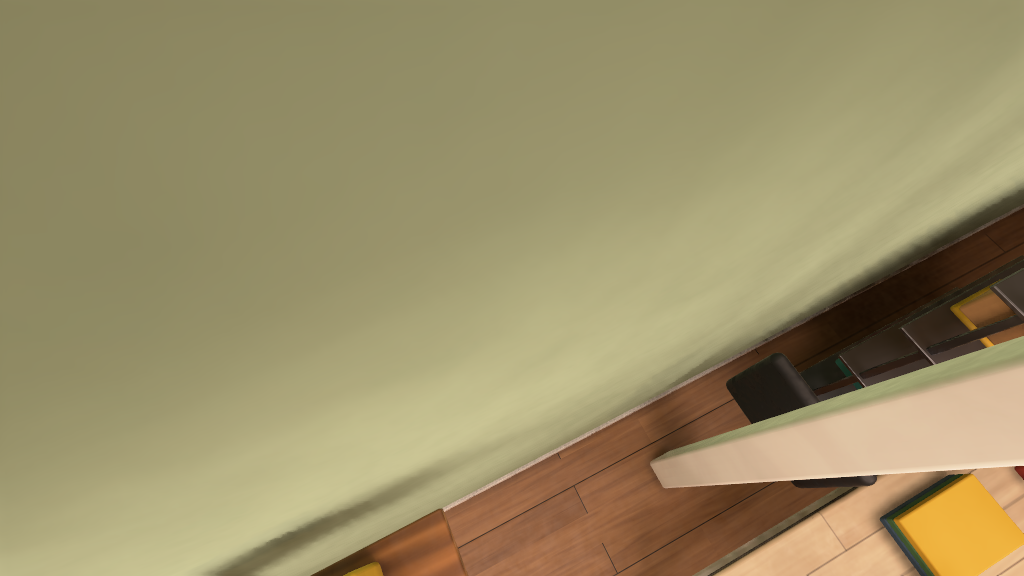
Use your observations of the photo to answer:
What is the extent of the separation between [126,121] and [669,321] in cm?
74.7

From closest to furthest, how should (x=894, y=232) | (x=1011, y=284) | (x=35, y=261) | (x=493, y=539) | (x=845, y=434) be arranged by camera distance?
1. (x=35, y=261)
2. (x=845, y=434)
3. (x=894, y=232)
4. (x=1011, y=284)
5. (x=493, y=539)

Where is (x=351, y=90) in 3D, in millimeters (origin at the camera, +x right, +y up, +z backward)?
(-53, 66, -153)

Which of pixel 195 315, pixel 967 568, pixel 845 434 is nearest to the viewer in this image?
pixel 195 315

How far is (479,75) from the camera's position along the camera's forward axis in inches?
6.75

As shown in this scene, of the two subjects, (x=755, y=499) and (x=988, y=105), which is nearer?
(x=988, y=105)

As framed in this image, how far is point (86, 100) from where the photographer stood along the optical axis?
121mm

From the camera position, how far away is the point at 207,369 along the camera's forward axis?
0.841ft

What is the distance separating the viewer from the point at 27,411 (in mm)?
217

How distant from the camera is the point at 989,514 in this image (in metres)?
1.466

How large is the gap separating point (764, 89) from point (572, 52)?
0.516 ft

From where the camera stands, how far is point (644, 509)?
2262 millimetres

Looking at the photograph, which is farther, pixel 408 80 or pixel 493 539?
pixel 493 539

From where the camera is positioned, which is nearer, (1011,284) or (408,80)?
(408,80)

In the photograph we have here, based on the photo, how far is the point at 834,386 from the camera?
205.0 centimetres

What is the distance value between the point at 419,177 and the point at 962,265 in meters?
3.733

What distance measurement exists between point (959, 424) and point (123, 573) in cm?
114.7

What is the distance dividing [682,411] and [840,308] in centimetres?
114.8

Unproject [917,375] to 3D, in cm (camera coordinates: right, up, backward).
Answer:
(71.1, -15.3, -80.7)

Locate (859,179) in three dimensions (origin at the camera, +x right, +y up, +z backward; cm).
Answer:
(41.4, 12.9, -54.8)

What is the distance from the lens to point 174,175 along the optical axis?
0.150 metres

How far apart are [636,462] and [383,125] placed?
247.7cm

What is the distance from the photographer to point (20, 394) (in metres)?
0.205
